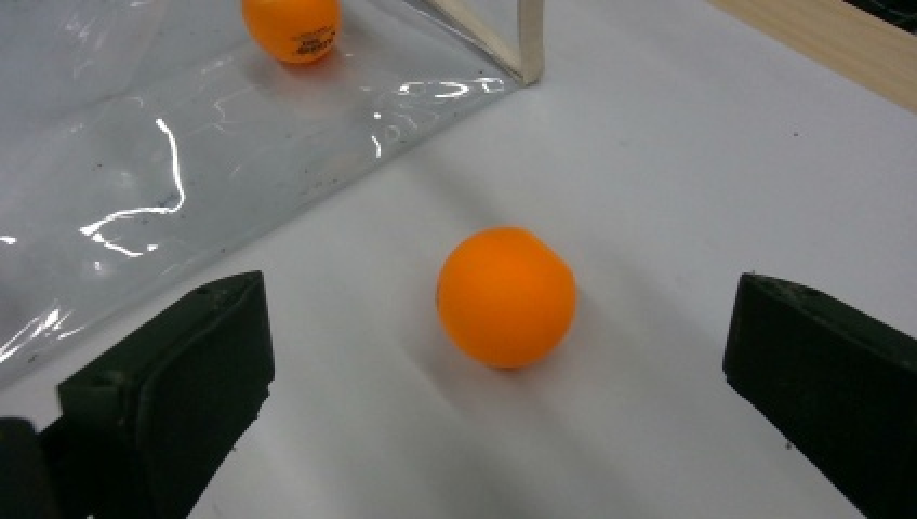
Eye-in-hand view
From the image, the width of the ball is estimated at 3.8 cm.
